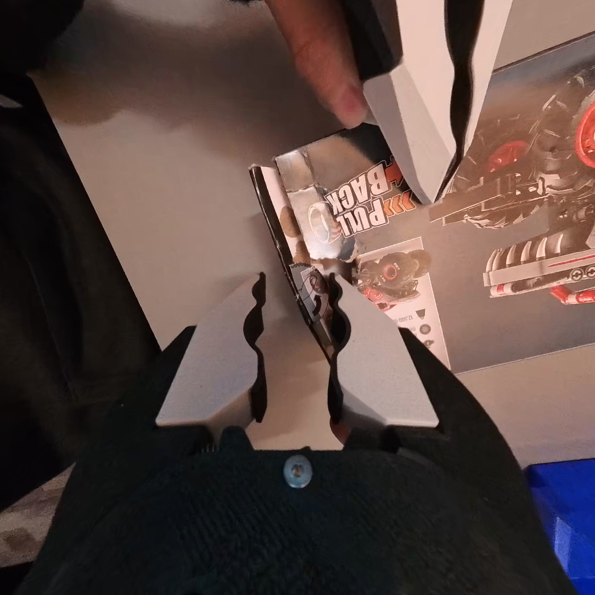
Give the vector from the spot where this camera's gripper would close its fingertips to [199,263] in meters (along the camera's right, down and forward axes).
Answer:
(-0.089, -0.016, 0.074)

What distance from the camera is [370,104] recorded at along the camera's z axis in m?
0.087

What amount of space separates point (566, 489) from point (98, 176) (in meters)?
0.507

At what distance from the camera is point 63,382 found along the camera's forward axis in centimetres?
22.3

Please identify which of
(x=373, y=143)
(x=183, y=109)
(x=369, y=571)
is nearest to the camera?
(x=369, y=571)

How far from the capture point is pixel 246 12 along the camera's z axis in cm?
17.5

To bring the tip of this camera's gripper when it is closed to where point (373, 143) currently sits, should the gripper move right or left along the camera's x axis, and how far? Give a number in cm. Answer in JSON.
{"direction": "right", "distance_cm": 3.6}

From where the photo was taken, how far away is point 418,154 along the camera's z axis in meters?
0.096

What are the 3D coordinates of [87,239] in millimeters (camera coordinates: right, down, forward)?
(-192, -53, 228)

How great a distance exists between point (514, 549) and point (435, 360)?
4.4cm

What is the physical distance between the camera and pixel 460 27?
0.269 ft

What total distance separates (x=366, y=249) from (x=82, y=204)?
0.831 feet

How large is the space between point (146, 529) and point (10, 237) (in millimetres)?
268

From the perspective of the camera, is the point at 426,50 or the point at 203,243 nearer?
the point at 426,50

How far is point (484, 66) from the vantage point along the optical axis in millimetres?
87

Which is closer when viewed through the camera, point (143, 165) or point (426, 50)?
point (426, 50)

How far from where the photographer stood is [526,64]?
104mm

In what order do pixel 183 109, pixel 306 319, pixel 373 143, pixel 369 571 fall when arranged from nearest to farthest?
1. pixel 369 571
2. pixel 373 143
3. pixel 306 319
4. pixel 183 109

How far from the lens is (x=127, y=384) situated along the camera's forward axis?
0.264 meters

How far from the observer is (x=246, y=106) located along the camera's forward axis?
19.0 cm

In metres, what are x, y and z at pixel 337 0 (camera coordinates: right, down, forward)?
(0.012, -0.091, 0.076)

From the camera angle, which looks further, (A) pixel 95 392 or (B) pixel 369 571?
(A) pixel 95 392

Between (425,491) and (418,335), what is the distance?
104mm

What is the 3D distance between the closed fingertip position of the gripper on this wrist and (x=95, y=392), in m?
0.243

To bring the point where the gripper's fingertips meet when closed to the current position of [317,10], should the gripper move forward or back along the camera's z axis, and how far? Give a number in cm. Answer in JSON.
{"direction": "back", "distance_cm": 7.6}

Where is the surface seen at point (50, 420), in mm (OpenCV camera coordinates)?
(-218, 109, 220)

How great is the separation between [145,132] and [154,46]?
0.057 m
